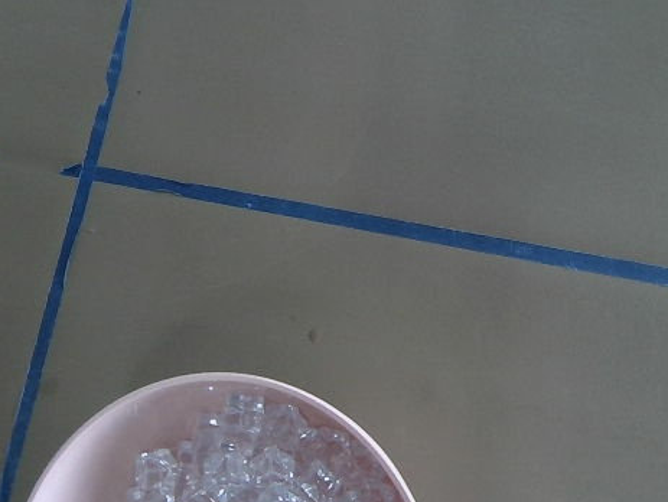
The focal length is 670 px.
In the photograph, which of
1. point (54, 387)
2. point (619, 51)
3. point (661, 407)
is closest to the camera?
point (661, 407)

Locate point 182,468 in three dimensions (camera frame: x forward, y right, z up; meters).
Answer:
(0.369, -0.081, -0.117)

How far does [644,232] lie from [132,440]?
303mm

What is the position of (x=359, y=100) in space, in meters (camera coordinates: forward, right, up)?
(0.415, 0.016, 0.094)

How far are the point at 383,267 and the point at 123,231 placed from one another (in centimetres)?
17.1

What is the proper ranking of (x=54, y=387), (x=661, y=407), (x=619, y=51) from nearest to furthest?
(x=661, y=407) → (x=619, y=51) → (x=54, y=387)

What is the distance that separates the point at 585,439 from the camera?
0.36 meters

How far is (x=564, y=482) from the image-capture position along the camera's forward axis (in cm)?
36.3

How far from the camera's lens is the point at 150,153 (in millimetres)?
442

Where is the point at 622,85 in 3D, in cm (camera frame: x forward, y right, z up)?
(38.0, 17.0, 9.7)

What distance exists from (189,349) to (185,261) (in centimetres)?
5.5

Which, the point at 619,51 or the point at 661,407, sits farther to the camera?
the point at 619,51

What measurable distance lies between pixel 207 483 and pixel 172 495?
2.1 centimetres

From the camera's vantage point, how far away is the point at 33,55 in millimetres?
469

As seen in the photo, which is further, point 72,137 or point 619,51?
point 72,137

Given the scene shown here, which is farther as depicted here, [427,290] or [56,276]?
[56,276]

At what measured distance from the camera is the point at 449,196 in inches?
15.58

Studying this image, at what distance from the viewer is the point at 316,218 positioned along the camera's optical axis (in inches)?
16.24

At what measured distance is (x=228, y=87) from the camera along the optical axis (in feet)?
1.43

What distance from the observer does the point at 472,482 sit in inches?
14.73

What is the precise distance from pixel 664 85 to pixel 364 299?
0.22m

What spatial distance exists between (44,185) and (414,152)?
0.809ft

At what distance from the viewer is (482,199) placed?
0.39 meters
